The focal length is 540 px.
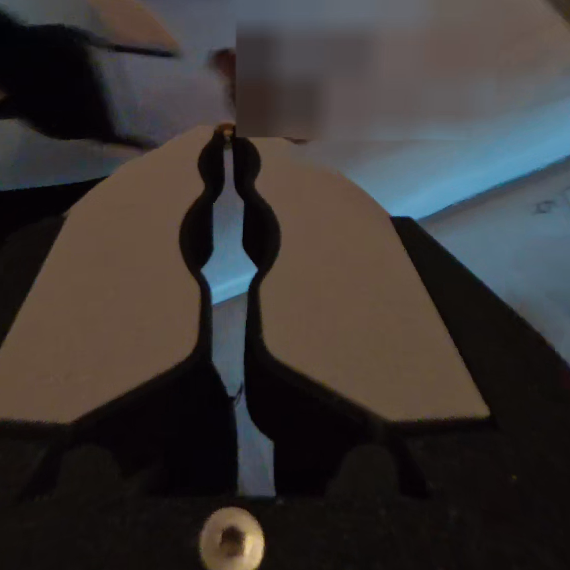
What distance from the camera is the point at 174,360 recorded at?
7.3 cm

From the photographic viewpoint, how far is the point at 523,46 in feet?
0.660

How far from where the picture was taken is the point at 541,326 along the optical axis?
0.209 meters

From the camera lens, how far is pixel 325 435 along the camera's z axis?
7.4 centimetres

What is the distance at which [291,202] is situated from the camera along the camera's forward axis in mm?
97

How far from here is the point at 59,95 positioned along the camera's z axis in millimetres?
207

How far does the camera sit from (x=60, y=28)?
134 mm

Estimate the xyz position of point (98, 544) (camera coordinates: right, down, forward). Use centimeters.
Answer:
(-1.8, 2.2, 5.4)

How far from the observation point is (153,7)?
0.213 meters

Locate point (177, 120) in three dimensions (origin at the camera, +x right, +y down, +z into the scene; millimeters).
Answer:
(-46, -71, 212)

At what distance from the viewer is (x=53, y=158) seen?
15.0cm
